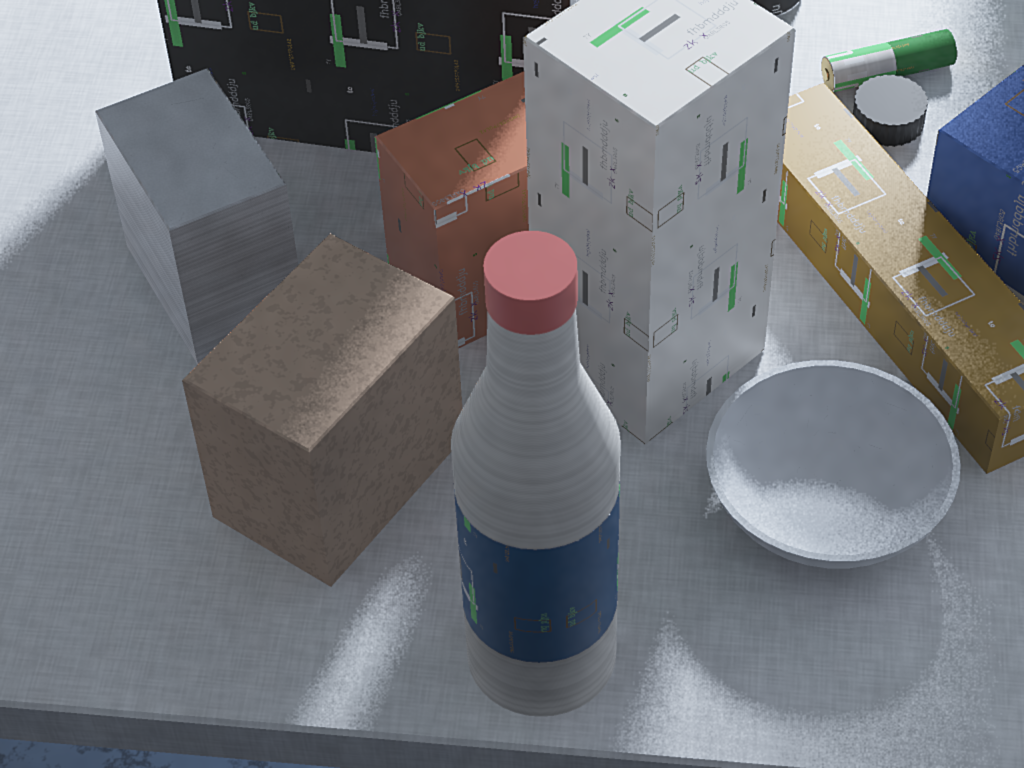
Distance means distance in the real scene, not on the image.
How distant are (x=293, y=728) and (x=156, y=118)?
0.905 ft

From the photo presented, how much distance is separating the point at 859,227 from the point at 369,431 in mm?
250

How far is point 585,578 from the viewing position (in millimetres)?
796

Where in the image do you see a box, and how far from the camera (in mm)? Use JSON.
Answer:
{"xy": [198, 205], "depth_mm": 919}

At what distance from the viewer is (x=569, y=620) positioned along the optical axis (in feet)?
2.665

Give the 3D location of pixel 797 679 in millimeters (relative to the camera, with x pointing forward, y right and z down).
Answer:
(870, 113, 117)

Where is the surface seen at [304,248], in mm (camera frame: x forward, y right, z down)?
(1024, -97, -63)

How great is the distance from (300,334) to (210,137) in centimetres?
12.5

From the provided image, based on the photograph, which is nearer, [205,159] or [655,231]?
[655,231]

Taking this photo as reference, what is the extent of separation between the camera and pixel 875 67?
107.1 centimetres

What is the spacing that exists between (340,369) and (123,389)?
0.158m

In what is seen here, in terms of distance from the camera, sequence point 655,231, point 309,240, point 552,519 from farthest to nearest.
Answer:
point 309,240 > point 655,231 > point 552,519

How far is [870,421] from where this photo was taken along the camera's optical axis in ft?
3.066

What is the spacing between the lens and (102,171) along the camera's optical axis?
1059mm

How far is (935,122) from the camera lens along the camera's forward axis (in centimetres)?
106.6

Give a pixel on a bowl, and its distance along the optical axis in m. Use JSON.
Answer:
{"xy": [832, 463], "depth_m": 0.932}

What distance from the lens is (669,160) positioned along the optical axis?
81.9 cm

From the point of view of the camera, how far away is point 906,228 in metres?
0.969

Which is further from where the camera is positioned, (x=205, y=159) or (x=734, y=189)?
(x=205, y=159)
